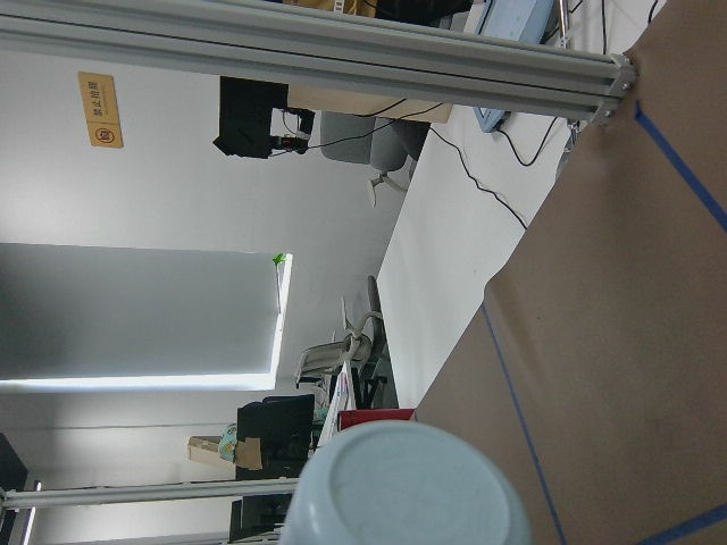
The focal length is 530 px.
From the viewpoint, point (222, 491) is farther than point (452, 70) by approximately 32.9 inches.
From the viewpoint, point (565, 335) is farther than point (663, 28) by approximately 5.6 inches.
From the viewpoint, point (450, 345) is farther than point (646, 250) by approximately 28.3 inches.
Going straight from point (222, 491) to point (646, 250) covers 46.8 inches.
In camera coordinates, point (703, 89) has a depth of 18.2 inches.
